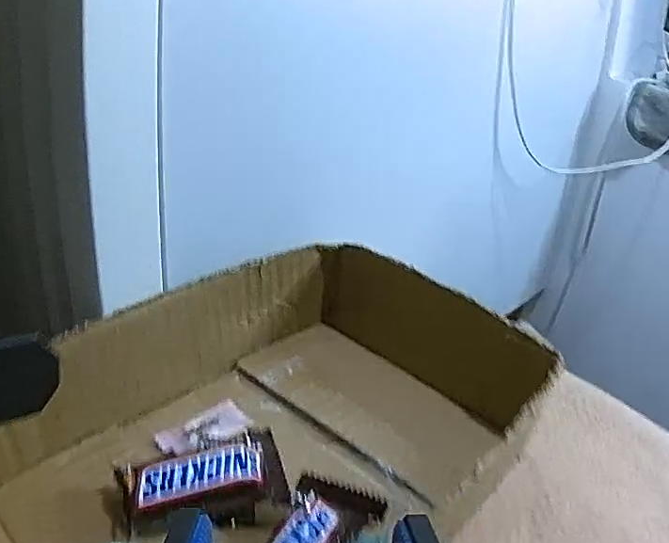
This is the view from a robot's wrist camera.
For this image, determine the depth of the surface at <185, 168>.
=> 274 millimeters
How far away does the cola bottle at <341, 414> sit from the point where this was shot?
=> not visible
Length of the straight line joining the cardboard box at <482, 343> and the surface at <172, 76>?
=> 206 millimeters
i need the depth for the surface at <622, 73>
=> 693 millimeters
